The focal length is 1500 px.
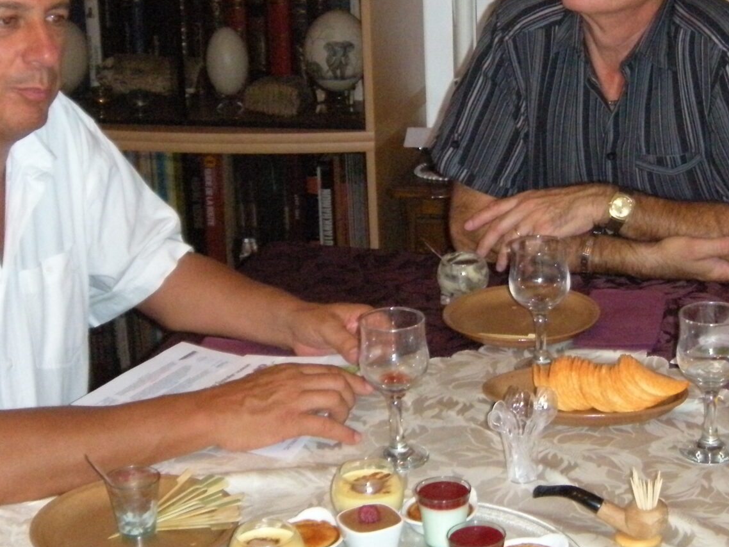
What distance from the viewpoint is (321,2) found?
3.82m

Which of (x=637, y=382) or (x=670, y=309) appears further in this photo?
(x=670, y=309)

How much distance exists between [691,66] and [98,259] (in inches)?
45.4

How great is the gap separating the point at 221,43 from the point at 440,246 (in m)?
0.78

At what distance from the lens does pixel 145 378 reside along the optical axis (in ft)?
6.60

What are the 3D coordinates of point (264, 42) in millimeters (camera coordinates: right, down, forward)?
(-260, -600, 3898)

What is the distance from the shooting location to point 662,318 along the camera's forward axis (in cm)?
214

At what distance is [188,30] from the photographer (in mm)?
3941

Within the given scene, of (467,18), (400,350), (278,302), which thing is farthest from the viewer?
(467,18)

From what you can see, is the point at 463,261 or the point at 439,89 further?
the point at 439,89

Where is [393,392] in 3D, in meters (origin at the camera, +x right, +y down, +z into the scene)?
(0.03, 0.14, 1.75)

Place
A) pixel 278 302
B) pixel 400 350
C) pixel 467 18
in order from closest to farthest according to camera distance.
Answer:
pixel 400 350, pixel 278 302, pixel 467 18

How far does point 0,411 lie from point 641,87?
1.44m

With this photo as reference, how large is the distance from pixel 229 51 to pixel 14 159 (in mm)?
1825

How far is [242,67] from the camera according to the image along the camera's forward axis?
155 inches

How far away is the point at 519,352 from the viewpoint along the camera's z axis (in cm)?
203

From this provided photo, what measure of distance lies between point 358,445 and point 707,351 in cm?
42

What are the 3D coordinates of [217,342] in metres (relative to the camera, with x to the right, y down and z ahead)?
(-0.21, 0.10, 2.20)

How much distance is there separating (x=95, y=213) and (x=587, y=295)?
0.74 meters

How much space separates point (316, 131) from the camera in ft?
12.5

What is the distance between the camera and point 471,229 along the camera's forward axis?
2.64 metres

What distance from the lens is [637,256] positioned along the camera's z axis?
251cm

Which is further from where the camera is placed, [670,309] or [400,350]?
[670,309]
